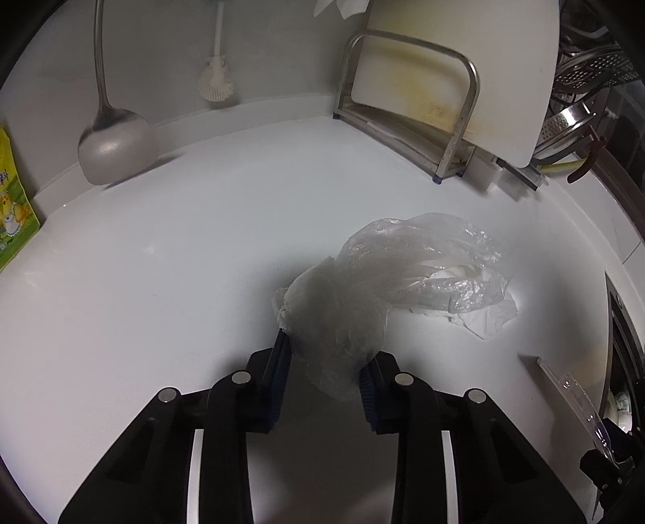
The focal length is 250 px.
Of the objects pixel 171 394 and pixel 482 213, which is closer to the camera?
pixel 171 394

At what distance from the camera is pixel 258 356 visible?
9.3 cm

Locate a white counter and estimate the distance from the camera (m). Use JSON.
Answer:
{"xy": [182, 258], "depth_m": 0.159}

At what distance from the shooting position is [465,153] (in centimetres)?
27.9

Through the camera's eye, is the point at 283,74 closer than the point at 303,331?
No

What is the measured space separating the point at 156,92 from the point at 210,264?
9.31 inches

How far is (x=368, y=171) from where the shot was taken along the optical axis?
26.0 centimetres

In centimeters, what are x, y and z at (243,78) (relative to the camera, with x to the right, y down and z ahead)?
(-10.4, -25.1, 24.0)

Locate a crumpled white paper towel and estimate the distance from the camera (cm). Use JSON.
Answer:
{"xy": [490, 319], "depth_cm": 15.8}

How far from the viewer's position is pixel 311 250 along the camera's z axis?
0.178 metres

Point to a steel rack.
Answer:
(411, 121)

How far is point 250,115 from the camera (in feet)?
0.937

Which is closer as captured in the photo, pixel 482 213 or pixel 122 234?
pixel 122 234

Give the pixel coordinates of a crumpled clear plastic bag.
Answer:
(387, 278)

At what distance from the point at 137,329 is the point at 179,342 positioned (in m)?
0.034

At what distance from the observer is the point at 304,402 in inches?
4.56

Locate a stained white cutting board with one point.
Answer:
(456,73)

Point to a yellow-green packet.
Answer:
[14,214]

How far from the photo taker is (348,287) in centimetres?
11.2

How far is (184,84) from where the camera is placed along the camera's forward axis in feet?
0.650

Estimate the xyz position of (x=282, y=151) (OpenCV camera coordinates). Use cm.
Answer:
(-4.7, -13.9, 26.5)

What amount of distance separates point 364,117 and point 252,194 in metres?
0.228

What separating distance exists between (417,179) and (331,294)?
0.741ft
